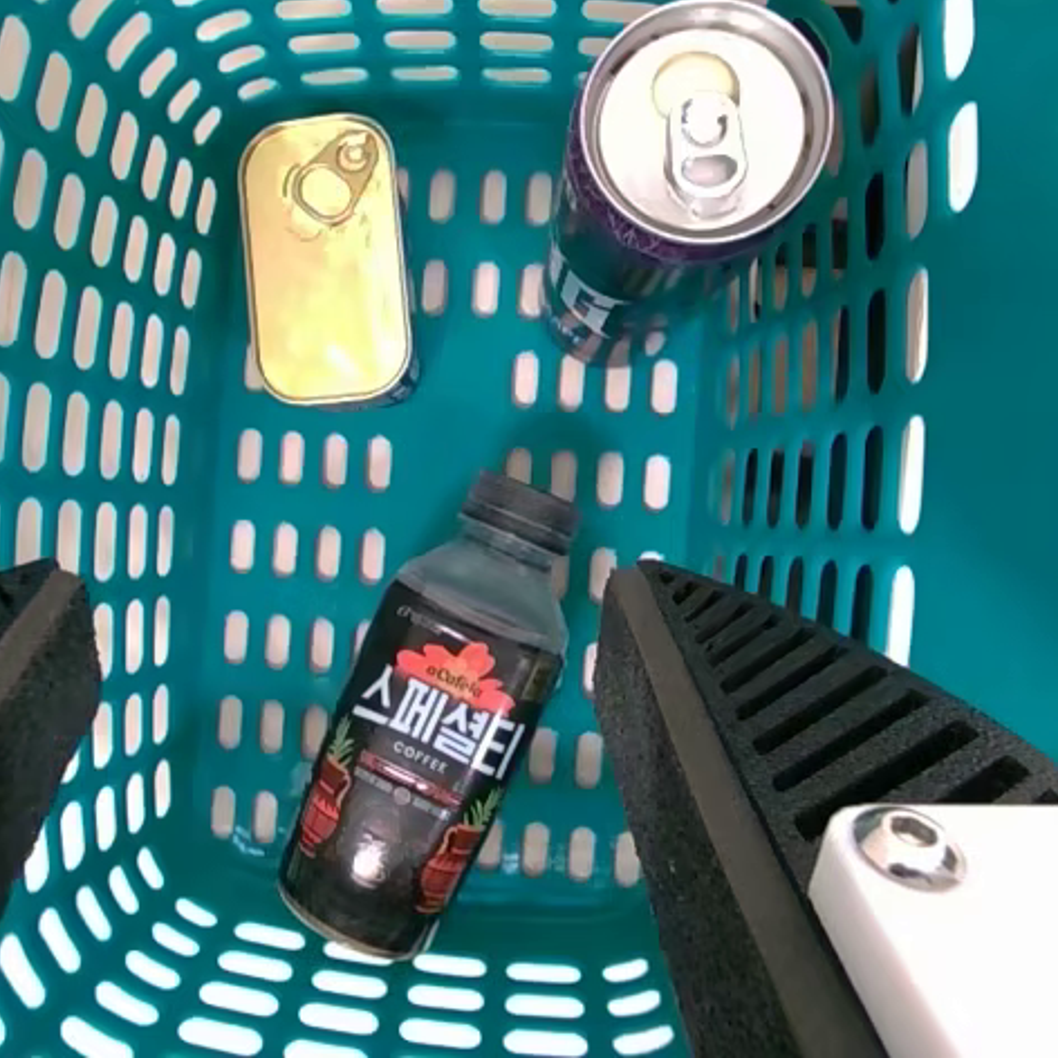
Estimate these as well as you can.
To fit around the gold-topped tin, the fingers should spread 0.054 meters.
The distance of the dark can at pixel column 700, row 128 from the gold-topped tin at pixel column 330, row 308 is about 0.145 meters.
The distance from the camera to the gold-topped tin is 0.304 meters.
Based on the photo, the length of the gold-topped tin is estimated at 0.101 meters.
